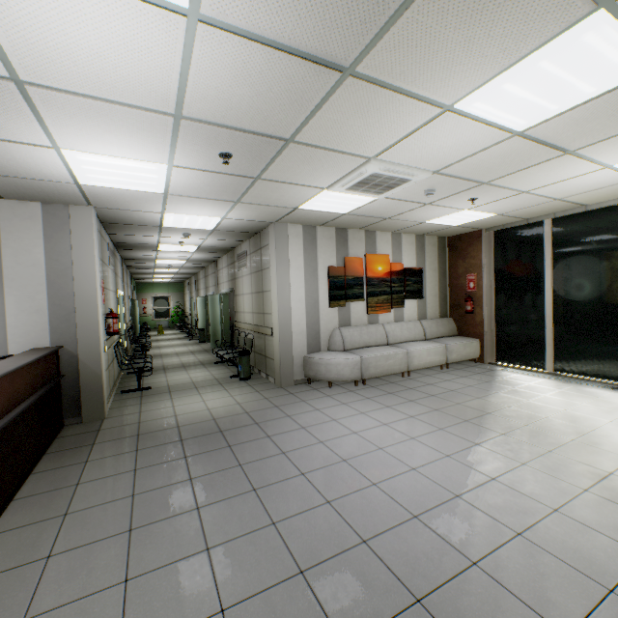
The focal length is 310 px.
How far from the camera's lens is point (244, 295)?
828 centimetres

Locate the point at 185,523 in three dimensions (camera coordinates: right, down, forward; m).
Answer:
(-0.98, 1.71, 2.46)

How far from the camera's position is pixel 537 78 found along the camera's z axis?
7.38 feet

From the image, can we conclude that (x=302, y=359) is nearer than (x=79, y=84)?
No

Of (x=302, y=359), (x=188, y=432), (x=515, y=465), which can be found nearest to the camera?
(x=515, y=465)

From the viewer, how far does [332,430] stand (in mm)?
4105

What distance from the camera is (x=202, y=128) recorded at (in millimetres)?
2734

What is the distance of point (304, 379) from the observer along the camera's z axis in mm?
6441

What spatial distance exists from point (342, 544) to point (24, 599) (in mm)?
1990

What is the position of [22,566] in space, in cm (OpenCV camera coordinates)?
(-196, 176, 211)

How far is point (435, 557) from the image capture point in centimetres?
206

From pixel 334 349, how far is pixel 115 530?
472 cm

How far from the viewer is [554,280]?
6391 mm

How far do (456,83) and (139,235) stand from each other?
258 inches

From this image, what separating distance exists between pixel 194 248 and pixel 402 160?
6.68 metres

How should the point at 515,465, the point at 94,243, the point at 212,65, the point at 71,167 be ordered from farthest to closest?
the point at 94,243 → the point at 71,167 → the point at 515,465 → the point at 212,65

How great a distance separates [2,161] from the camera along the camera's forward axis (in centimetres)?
320

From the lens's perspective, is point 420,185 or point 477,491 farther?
point 420,185

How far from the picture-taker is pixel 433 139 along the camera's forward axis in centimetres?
308

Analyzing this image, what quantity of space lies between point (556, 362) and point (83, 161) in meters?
8.60

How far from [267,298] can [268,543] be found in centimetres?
488

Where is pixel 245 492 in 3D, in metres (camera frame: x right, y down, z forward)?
(-0.58, 1.68, 2.83)

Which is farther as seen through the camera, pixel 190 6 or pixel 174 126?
pixel 174 126
